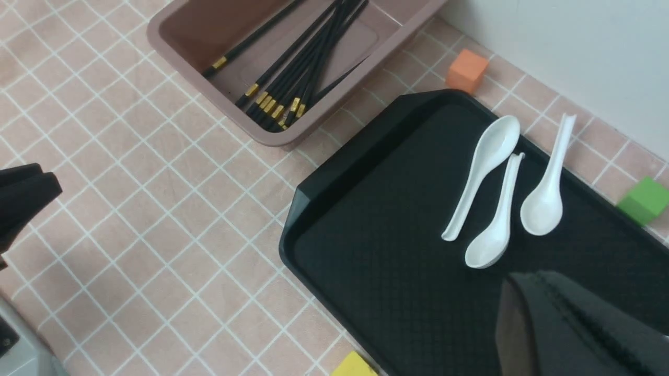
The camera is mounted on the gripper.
What's the 3D distance the surface at (182, 279) to the surface at (522, 112)?

A string stretched from the surface at (182, 279) to the surface at (522, 112) would measure 43.8 centimetres.

How far does the surface at (182, 279) lie from the point of view of this shot?

The photo places the surface at (182, 279) at a depth of 51.3 centimetres.

The surface at (277, 348) is how far from the surface at (389, 132)?

The surface at (389, 132) and the surface at (277, 348) are 26.4 centimetres apart.

I need to know if the surface at (277, 348) is closer than 90 centimetres to the camera.

yes

